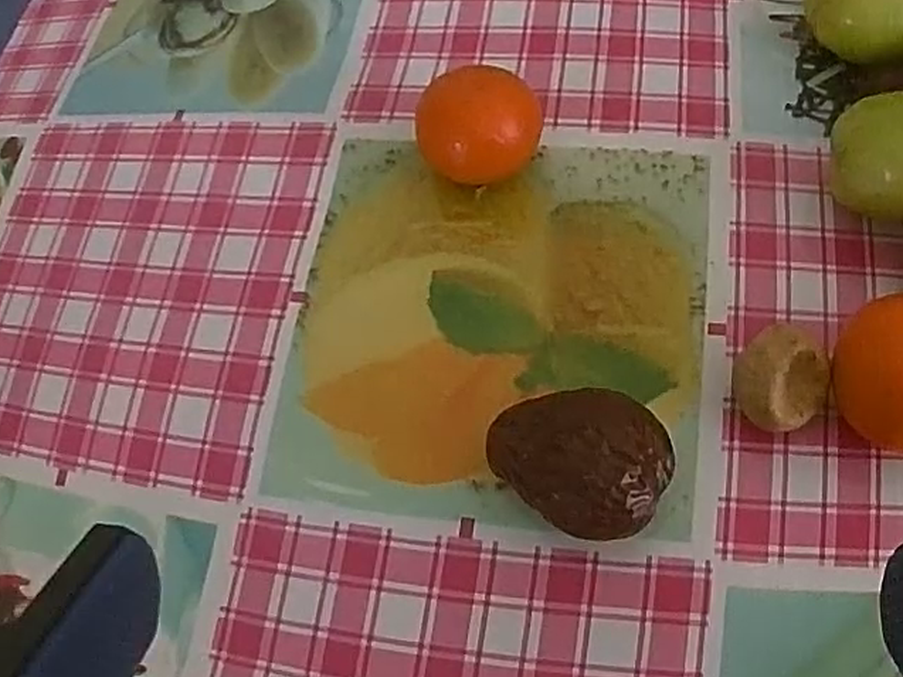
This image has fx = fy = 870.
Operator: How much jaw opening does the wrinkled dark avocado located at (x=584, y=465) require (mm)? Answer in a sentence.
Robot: I'd estimate 41mm.
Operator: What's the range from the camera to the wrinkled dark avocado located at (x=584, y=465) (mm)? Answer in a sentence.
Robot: The depth is 190mm.
